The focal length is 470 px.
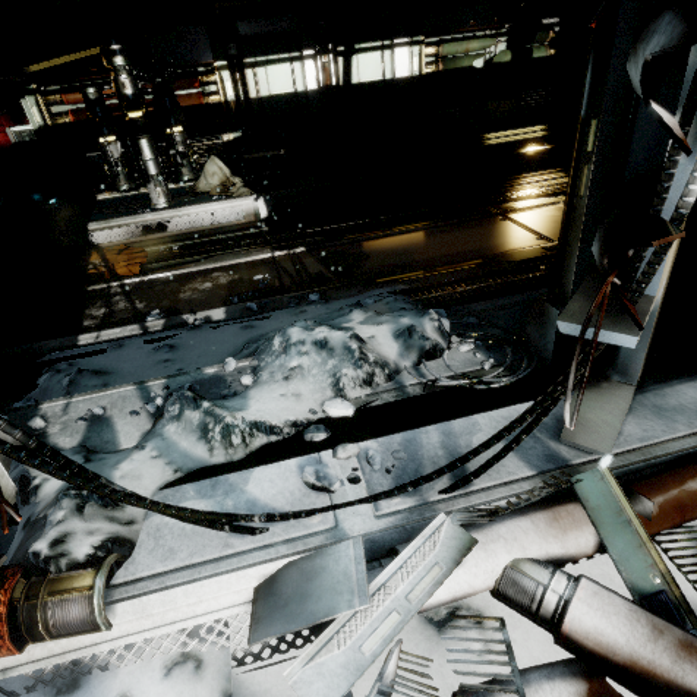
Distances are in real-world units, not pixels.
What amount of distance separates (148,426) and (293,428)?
3.26ft

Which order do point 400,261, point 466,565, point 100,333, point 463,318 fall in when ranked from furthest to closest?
point 400,261 → point 100,333 → point 463,318 → point 466,565

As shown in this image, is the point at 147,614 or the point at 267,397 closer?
the point at 147,614

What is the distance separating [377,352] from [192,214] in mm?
5995

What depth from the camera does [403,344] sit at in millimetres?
3411

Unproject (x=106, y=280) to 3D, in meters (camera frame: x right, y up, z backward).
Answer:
(-3.43, 0.96, -6.56)

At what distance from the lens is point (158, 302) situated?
584cm

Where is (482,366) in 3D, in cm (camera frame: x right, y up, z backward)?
(92, -13, -323)

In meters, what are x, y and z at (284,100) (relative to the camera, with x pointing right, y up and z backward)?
(-1.26, 4.88, -9.22)

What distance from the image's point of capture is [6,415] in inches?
131

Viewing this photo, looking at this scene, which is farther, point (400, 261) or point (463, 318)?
point (400, 261)

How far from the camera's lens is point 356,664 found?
5.58ft

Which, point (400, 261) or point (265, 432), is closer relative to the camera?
point (265, 432)

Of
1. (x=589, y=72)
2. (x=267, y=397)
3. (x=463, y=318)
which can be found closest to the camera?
(x=589, y=72)

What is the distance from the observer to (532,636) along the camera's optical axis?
6.76ft

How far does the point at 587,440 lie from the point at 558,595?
0.86 metres

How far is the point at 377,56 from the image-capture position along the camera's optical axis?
9228mm

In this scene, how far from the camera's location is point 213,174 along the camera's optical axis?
886 cm

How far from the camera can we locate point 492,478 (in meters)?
2.43

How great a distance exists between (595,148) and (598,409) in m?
1.41

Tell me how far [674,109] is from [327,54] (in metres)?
8.18

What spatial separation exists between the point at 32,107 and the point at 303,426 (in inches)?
354

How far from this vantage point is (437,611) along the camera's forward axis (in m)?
2.12
